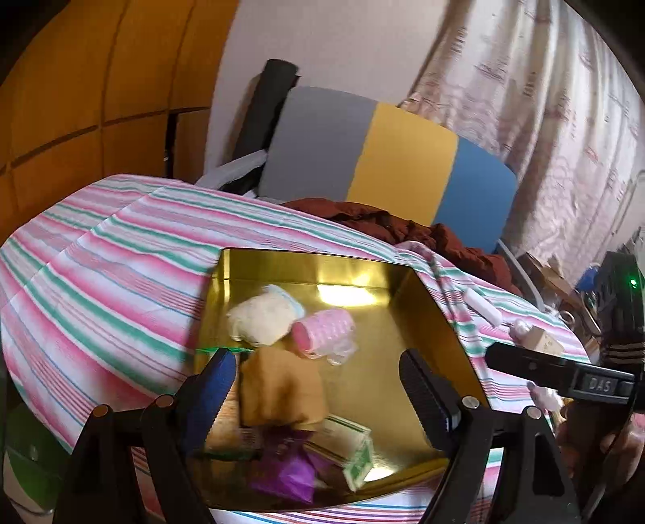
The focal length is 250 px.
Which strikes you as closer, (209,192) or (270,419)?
(270,419)

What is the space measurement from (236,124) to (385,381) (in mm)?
1396

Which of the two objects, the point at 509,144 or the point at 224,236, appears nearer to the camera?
the point at 224,236

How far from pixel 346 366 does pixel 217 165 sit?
1.42 metres

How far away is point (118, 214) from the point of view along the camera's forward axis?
366 millimetres

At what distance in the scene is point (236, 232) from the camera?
0.40 metres

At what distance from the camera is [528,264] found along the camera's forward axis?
860 mm

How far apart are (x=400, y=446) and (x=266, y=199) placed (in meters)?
0.99

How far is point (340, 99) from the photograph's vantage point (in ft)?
2.65

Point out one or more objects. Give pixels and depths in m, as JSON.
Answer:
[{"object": "cream pouch", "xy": [262, 317], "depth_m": 0.233}, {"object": "pink hair roller", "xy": [322, 332], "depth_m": 0.243}, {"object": "gold tin", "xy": [439, 315], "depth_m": 0.285}, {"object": "green-and-white box", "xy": [355, 451], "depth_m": 0.116}, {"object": "purple wrapper", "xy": [288, 472], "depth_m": 0.119}]

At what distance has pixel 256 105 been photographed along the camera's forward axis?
2.946ft

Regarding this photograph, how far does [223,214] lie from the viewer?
44.0 centimetres

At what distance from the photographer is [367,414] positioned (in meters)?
0.22

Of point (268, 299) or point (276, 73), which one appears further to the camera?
point (276, 73)

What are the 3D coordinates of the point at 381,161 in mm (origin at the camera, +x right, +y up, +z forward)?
(254, 479, 871)

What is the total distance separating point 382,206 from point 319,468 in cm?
96.1

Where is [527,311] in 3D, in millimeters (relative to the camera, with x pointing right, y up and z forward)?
(551, -75, 476)

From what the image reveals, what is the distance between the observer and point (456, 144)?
0.81m
